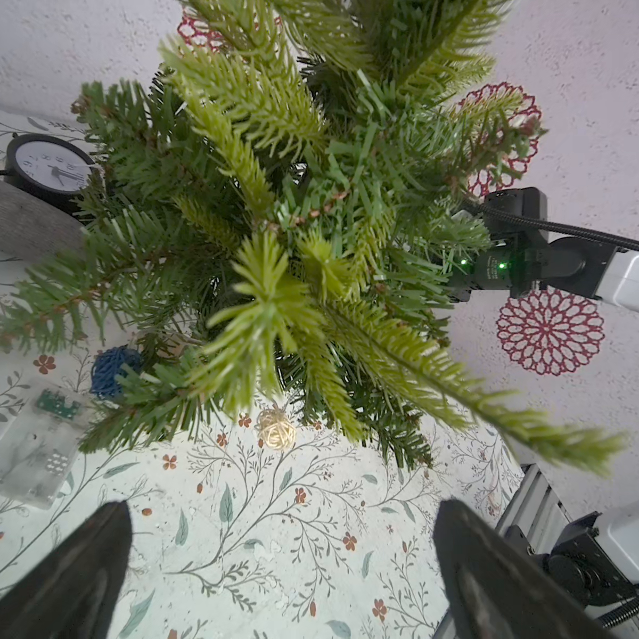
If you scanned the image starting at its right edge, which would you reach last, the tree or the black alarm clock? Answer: the black alarm clock
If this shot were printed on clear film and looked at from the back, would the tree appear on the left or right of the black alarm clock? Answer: left
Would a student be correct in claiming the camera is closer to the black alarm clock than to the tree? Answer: no
